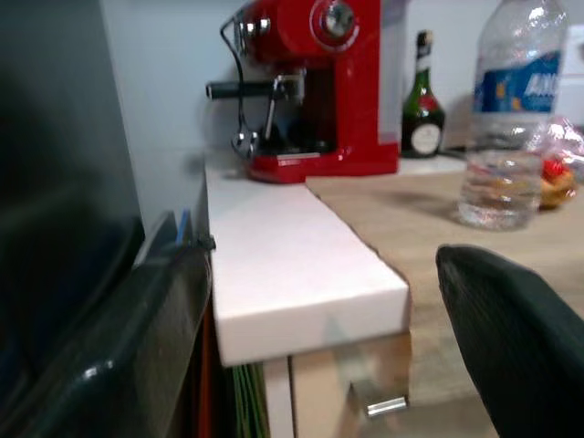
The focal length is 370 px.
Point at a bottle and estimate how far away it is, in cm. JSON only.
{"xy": [422, 119], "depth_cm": 69.3}
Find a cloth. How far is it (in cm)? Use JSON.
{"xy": [402, 214], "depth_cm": 37.4}
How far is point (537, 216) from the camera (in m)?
0.35
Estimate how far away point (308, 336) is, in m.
0.23
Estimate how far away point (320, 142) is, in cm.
57.4
